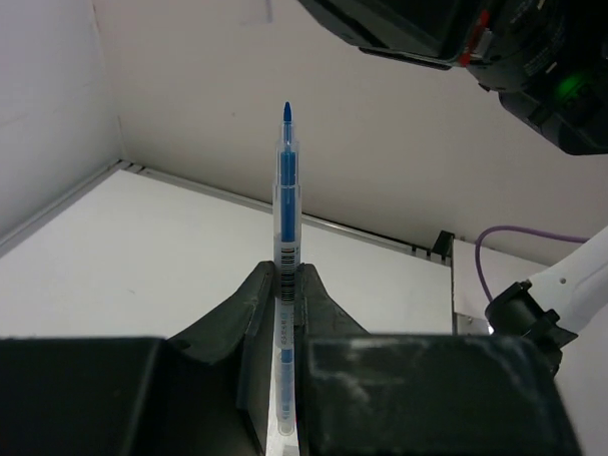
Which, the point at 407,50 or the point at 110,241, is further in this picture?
the point at 110,241

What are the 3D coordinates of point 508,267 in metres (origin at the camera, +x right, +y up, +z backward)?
(0.389, -0.074, -0.745)

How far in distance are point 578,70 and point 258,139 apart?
2.064 feet

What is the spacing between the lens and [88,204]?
2.365 feet

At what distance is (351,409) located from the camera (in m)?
0.031

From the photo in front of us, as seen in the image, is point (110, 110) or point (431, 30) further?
point (110, 110)

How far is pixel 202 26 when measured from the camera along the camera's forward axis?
2.260 feet

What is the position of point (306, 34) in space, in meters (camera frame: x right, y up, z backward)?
(0.003, 0.324, -0.653)

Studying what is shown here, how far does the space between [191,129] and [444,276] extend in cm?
58.4

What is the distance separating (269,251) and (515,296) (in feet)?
1.289

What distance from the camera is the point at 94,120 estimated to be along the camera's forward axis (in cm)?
79.7

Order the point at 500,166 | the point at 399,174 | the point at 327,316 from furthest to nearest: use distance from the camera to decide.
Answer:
the point at 399,174 > the point at 500,166 > the point at 327,316

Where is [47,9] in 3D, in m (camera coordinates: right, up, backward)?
(-0.423, 0.360, -0.634)

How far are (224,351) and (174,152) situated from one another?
870 millimetres

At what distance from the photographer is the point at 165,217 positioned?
72.5 cm

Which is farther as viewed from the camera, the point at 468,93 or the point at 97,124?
the point at 97,124

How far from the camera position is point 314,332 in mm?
82

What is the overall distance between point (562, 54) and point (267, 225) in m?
0.579

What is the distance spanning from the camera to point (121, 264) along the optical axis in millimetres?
621

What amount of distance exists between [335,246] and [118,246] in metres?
0.379

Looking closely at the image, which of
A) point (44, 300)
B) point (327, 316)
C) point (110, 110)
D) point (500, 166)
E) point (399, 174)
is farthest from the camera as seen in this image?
point (110, 110)

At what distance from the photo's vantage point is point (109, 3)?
70.6 centimetres

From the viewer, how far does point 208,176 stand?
882 millimetres
